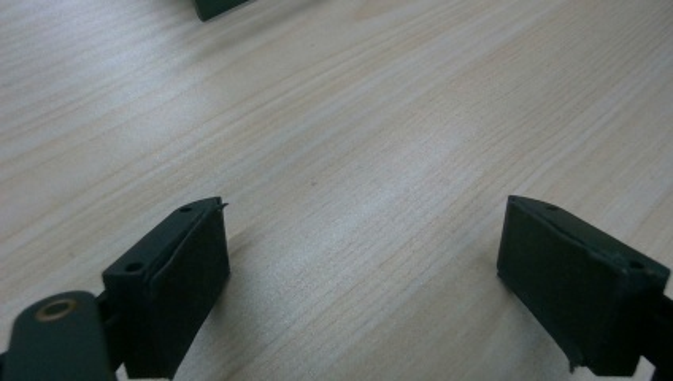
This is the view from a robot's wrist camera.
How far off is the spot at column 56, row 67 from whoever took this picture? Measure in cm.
14.1 cm
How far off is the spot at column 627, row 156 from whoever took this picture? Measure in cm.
12.4 cm
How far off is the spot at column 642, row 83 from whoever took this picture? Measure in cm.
14.2 cm
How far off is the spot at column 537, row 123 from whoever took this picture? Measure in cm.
13.1 cm
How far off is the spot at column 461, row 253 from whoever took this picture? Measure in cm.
10.6 cm
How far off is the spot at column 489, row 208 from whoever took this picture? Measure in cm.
11.4 cm
